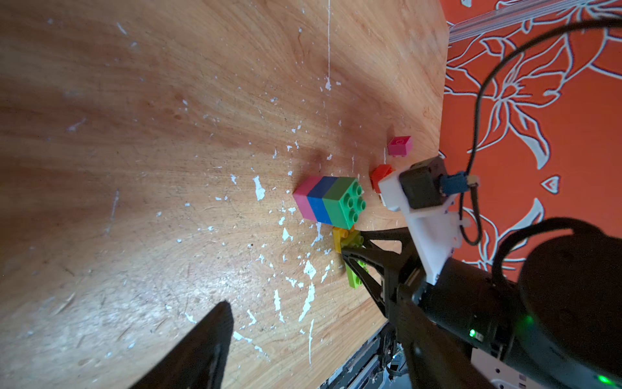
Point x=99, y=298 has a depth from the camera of 116 mm.
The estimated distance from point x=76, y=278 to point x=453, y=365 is 165 mm.
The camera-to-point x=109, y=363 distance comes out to 120 mm.
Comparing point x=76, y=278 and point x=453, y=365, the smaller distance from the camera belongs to point x=453, y=365.
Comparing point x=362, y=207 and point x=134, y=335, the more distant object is point x=362, y=207.
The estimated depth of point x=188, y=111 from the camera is 142 mm.
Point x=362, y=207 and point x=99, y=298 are 185 mm apart.
